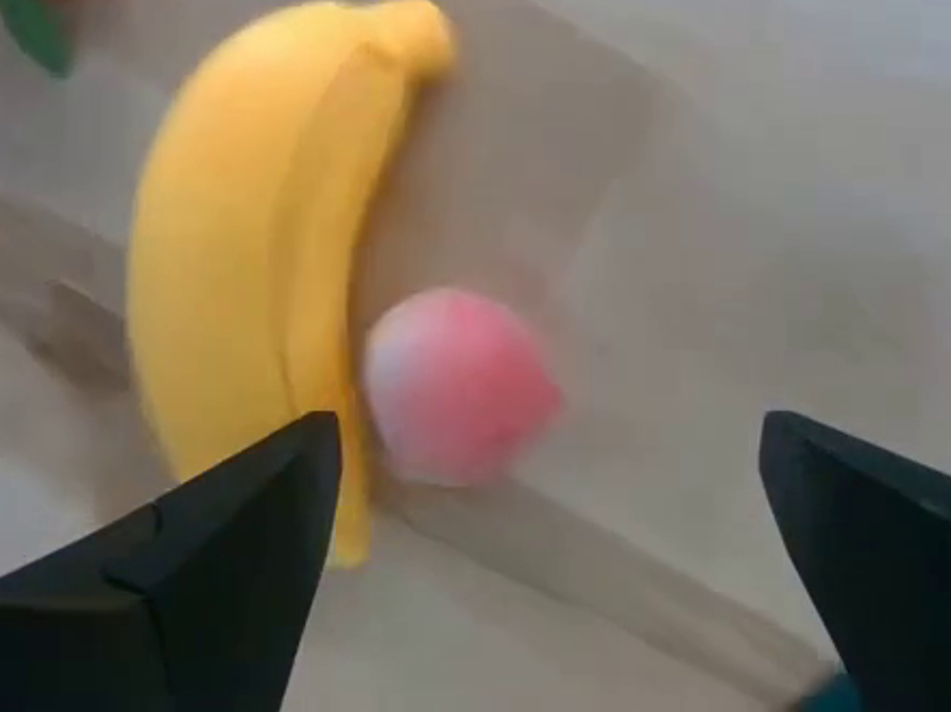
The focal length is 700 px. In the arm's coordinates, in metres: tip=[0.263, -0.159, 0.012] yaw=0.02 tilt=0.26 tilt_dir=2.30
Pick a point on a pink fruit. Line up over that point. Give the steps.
Pink fruit: pixel (459, 388)
Spot straight below the gripper: (581, 403)
Gap right in the image ≈ -0.017 m
Gap up in the image ≈ 0.009 m
Image right, in the arm's axes = (cos(yaw), sin(yaw)) = (cos(0.02), sin(0.02)) = (1.000, 0.020)
Image up, in the arm's axes = (-sin(yaw), cos(yaw)) = (-0.020, 1.000)
Move = gap right · image right + gap up · image up = -0.017 · (1.000, 0.020) + 0.009 · (-0.020, 1.000) = (-0.017, 0.009) m
New position = tip + move = (0.263, -0.159) + (-0.017, 0.009) = (0.246, -0.150) m
Distance to move = √((-0.017)² + 0.009²) = 0.019 m
Lined up to begin with (within 0.02 m)? 0.019 < 0.02, so yes
